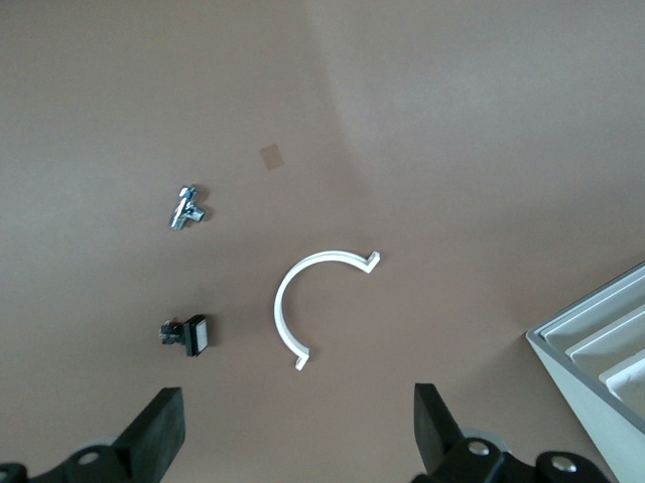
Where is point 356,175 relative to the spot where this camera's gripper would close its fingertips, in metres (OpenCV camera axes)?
(0.051, -0.156, 0.358)

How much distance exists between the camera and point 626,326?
47.2cm

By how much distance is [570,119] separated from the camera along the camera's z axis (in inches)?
20.04

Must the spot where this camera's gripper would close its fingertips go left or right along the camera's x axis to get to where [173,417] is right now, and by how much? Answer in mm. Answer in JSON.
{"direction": "left", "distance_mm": 45}

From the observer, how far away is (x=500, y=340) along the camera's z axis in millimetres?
569

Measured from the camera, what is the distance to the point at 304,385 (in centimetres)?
58.1

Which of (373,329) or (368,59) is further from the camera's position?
(373,329)

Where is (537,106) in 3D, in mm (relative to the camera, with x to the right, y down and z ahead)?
(277, -183, 506)

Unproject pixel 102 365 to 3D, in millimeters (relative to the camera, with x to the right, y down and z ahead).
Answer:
(-331, 178, 573)

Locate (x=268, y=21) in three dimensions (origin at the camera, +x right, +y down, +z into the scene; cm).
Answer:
(-7.1, -28.0, 48.4)

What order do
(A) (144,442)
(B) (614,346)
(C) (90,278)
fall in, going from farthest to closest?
(C) (90,278) > (B) (614,346) > (A) (144,442)

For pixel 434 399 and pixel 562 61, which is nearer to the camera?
pixel 434 399

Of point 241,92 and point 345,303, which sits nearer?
point 241,92

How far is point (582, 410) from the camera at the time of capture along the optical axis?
1.731 feet

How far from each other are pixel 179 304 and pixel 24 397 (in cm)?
28.6

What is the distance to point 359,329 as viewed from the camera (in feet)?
1.854

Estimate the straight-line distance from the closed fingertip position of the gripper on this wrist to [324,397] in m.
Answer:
0.453

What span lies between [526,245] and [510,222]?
40 millimetres

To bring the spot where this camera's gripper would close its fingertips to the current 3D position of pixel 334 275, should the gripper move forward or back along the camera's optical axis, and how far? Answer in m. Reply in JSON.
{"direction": "forward", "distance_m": 0.385}

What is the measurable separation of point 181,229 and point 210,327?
0.479 feet

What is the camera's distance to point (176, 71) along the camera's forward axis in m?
0.495

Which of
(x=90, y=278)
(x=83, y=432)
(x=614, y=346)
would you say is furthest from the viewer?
(x=83, y=432)

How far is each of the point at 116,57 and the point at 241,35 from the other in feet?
0.531

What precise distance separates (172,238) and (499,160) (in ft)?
1.494

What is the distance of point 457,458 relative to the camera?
10.1cm

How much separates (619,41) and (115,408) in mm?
860

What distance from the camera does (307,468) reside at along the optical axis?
60.8 cm
